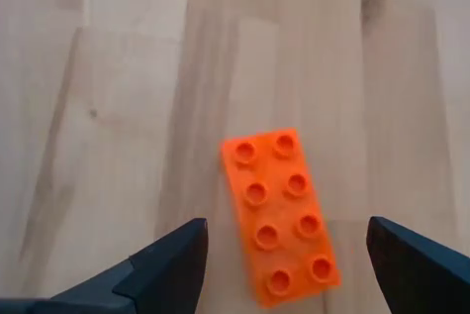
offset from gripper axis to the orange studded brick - left by 0.3 cm, up by 0.4 cm
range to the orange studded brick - 11.3 cm
